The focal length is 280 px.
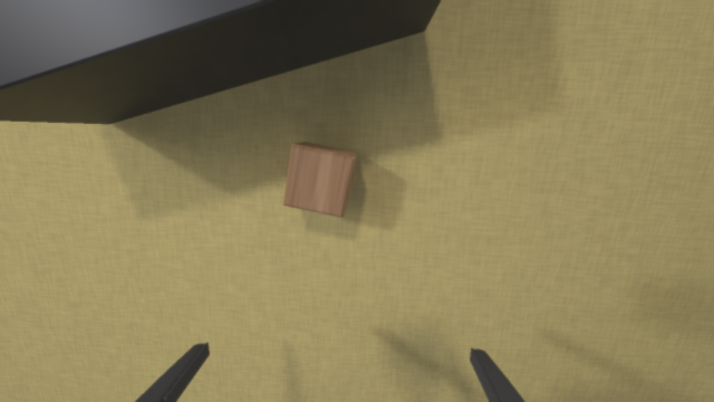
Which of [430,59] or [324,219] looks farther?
[324,219]

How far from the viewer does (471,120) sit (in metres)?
0.156

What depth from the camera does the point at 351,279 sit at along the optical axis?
0.183 meters

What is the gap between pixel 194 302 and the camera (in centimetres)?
19.2

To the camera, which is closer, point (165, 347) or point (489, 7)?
point (489, 7)

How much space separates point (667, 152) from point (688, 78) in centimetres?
3.8

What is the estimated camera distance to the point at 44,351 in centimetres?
20.8

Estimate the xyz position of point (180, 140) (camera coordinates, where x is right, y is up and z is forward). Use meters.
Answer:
(-0.104, 0.036, 0.167)

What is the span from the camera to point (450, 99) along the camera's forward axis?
0.154 metres

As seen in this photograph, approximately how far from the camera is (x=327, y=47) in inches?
5.18

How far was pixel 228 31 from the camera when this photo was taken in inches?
3.61

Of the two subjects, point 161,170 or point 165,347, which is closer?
point 161,170

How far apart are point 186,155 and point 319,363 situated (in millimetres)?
163

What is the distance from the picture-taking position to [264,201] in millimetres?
173

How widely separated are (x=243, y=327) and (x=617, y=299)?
9.61 inches

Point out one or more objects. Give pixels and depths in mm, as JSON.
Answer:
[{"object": "cube", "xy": [319, 179], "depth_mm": 136}]

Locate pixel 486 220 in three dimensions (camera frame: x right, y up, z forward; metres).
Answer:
(0.078, -0.012, 0.169)
